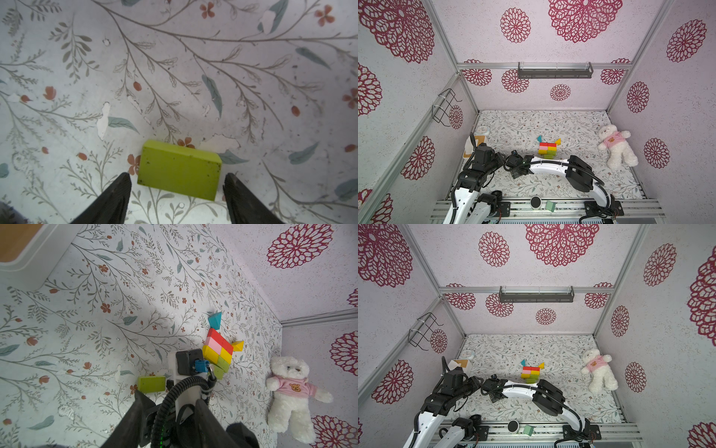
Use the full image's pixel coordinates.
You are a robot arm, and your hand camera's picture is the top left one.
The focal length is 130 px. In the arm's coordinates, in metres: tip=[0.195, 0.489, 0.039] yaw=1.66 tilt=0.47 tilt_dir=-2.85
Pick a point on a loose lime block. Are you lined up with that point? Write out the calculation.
Loose lime block: pixel (180, 170)
Where the gripper would land: (178, 181)
Error right in the image ≈ 0.002 m
Error up in the image ≈ 0.009 m
Image right, in the arm's axes = (cos(yaw), sin(yaw)) = (cos(1.66), sin(1.66)) = (-0.089, 0.996)
Image up, in the arm's axes = (-sin(yaw), cos(yaw)) = (-0.996, -0.089)
Move = error right · image right + error up · image up = 0.002 · (-0.089, 0.996) + 0.009 · (-0.996, -0.089) = (-0.009, 0.001) m
Target = tip + move = (0.195, 0.489) + (-0.009, 0.001) = (0.186, 0.490) m
Distance to move = √((-0.009)² + 0.001²) = 0.009 m
Lined up (within 0.02 m)? 0.009 < 0.02, so yes
